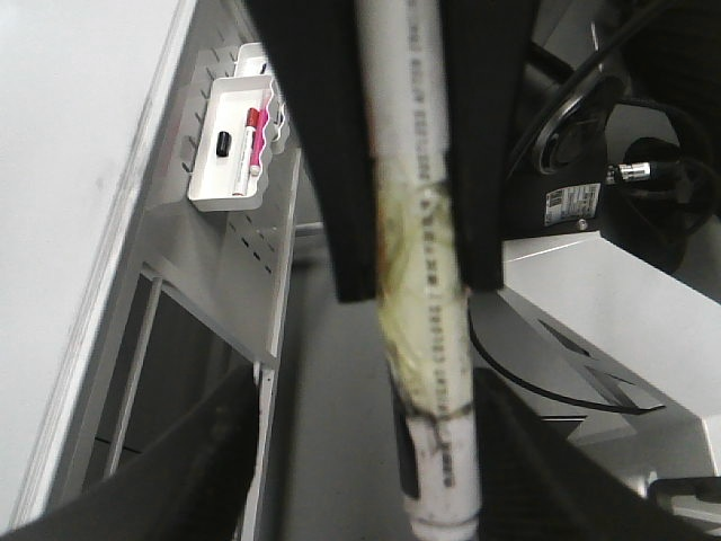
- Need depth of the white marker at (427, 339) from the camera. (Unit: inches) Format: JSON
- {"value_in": 3.5}
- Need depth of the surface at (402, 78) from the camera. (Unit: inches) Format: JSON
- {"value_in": 3.3}
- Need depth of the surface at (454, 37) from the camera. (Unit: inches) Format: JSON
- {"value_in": 3.3}
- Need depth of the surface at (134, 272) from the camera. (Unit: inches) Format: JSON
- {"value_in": 20.0}
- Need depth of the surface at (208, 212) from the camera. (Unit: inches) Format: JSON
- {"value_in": 27.6}
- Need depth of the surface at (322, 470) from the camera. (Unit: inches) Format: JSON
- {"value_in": 45.9}
